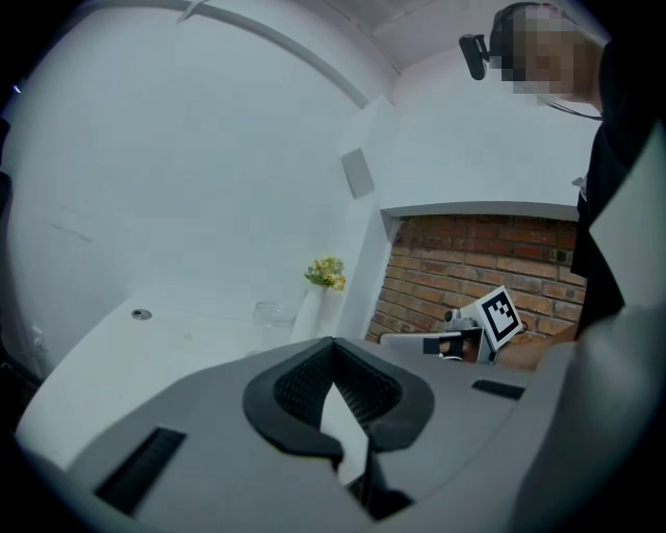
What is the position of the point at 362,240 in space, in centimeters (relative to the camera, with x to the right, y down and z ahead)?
(13.3, -10.9, 69.8)

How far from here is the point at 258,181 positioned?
0.52 meters

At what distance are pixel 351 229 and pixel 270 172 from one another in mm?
447

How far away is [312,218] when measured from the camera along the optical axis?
0.68m

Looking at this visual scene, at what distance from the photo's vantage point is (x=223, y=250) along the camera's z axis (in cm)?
48.6

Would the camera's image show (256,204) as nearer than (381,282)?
Yes

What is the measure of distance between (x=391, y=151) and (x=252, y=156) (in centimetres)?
70.7

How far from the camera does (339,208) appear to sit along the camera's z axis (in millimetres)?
766

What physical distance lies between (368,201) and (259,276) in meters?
0.60

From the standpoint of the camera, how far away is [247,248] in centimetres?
53.7

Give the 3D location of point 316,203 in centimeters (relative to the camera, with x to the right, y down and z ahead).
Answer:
(-7.4, -28.0, 68.5)

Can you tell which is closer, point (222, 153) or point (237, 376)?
point (237, 376)

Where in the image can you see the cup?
(273, 312)

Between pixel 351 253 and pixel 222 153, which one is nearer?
pixel 222 153

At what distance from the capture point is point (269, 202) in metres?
0.56

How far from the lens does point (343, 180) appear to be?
758 mm

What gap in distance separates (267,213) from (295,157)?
27.7cm

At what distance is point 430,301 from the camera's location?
58.6 centimetres
